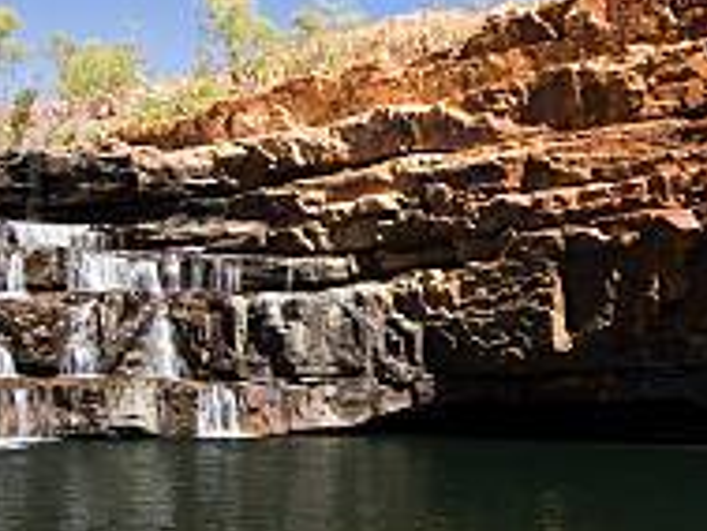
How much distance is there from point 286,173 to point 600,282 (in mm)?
13771

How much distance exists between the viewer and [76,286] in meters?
52.0

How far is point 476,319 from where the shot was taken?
5140 cm

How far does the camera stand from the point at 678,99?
4934 cm

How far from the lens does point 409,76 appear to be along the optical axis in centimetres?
5857

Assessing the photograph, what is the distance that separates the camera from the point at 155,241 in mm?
56184

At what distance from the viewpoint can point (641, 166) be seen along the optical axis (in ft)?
161

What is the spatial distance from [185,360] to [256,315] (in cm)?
268

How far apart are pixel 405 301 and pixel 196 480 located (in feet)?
52.0

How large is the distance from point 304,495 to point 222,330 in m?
17.1

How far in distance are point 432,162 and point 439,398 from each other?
804 centimetres

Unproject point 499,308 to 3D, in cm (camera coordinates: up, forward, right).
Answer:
(-140, 5100, 477)

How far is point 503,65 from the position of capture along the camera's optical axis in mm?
55322

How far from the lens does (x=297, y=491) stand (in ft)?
118

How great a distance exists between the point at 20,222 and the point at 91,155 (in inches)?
149

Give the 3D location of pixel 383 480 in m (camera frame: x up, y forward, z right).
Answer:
(-5.24, 38.70, 0.77)

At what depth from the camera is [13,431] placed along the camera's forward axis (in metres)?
48.2

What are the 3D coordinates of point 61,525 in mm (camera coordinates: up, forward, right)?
(-4835, 30275, -5387)
